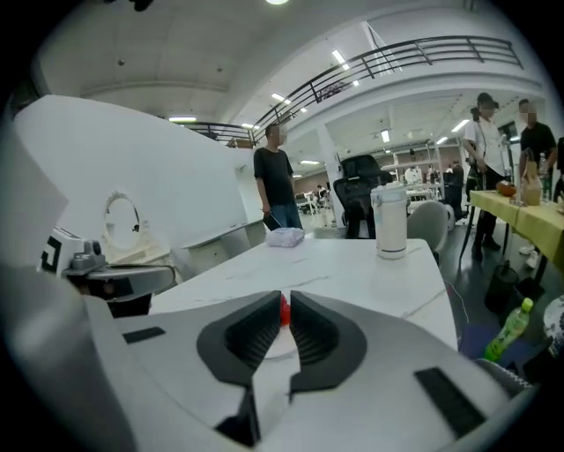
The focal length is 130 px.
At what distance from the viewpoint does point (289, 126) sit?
111.48 inches

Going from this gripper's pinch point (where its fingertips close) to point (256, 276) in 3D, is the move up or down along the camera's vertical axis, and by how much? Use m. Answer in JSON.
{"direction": "down", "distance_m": 0.102}

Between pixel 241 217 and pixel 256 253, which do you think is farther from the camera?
pixel 241 217

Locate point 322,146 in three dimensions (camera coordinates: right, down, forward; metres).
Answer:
(0.798, -1.710, 2.555)

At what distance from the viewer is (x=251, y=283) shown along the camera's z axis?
14.05 inches

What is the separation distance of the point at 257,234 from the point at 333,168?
2029 mm

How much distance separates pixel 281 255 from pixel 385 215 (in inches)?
14.68

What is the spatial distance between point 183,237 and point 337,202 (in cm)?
277.3

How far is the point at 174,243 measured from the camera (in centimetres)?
132.5

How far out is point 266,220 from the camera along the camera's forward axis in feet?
4.737

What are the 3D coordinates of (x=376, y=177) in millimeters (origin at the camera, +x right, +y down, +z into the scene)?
(667, -361, 823)

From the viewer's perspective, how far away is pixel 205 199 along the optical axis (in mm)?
1669

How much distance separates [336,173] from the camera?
253.9 cm

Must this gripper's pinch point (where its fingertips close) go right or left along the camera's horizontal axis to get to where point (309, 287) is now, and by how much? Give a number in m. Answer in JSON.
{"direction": "right", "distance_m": 0.064}

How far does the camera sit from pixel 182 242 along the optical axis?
1.402 m

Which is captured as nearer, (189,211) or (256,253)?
(256,253)

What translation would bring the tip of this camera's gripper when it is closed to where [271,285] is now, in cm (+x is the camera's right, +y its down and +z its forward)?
(-2.7, 10.0, 22.3)

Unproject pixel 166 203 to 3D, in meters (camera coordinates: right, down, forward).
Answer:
(-1.430, -0.280, 1.281)

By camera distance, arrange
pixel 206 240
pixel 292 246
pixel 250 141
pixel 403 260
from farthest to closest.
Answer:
pixel 250 141, pixel 206 240, pixel 292 246, pixel 403 260

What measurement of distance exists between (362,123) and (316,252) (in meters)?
3.661

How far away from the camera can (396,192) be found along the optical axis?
9.72 inches

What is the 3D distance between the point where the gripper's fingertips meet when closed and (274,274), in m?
0.294

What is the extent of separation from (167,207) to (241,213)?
1.078 m

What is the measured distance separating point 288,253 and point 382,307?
369mm

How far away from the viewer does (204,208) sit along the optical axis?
1.643 meters

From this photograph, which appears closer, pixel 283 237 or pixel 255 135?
pixel 283 237

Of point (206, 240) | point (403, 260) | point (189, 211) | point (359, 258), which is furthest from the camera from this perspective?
point (189, 211)
